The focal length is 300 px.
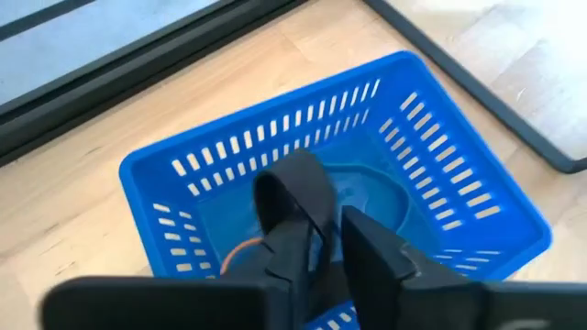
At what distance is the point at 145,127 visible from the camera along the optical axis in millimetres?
188

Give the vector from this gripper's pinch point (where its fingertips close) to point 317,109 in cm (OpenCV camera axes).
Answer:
(0.1, -5.0, 4.7)

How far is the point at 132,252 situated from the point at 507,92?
0.926 feet

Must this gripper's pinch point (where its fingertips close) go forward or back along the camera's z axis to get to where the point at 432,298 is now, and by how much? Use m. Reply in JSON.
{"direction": "back", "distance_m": 0.064}

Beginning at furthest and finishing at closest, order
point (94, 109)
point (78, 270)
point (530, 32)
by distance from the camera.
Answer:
point (530, 32) → point (94, 109) → point (78, 270)

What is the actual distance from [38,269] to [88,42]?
141 mm

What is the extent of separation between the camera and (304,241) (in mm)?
78

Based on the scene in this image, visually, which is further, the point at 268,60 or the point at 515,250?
the point at 268,60

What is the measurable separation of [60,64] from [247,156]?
0.136m

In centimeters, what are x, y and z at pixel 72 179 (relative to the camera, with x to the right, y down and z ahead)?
(-13.0, 0.7, 17.2)

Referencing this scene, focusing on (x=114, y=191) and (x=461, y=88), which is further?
(x=461, y=88)

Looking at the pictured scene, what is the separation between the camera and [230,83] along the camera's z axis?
0.206m

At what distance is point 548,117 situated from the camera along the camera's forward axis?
8.76 inches

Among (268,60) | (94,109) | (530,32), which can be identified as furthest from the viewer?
(530,32)

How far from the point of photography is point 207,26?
0.203 meters

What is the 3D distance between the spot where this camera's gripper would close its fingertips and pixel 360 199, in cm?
7.8

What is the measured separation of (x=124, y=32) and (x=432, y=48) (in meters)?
0.227

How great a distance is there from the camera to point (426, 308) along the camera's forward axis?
48mm

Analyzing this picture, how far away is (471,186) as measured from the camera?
14.9 centimetres

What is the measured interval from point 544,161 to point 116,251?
282 millimetres

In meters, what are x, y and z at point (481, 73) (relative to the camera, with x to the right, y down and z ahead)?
(0.147, -0.074, 0.232)

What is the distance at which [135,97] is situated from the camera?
194mm

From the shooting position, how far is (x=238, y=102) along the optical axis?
0.201 metres

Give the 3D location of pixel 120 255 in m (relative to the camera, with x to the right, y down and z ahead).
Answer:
(-0.095, 0.047, 0.160)

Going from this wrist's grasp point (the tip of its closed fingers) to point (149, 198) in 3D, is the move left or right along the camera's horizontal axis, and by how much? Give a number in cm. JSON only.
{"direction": "left", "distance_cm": 7.2}
